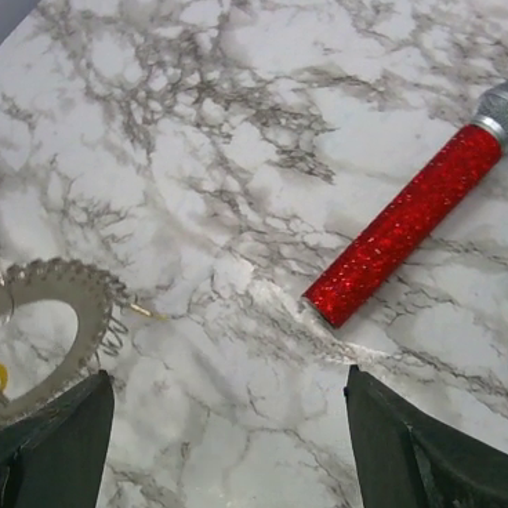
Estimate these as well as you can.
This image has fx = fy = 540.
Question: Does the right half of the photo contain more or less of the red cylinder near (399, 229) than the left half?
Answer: more

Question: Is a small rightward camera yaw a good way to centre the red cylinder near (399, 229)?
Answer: yes

